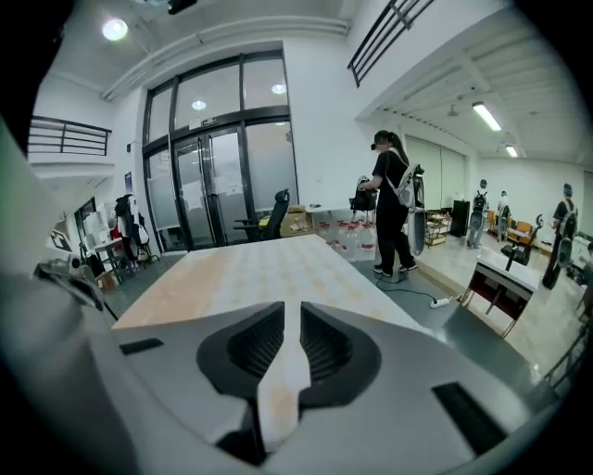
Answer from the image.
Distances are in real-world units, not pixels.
| pixel (336, 145) to pixel (324, 122) straight line | 0.5 m. |
| pixel (283, 127) depth | 2.5 m. |
| estimated depth of pixel (336, 145) | 2.4 m. |
| estimated depth of pixel (257, 115) | 2.3 m. |
| distance from pixel (231, 113) to pixel (275, 167) | 1.5 m. |
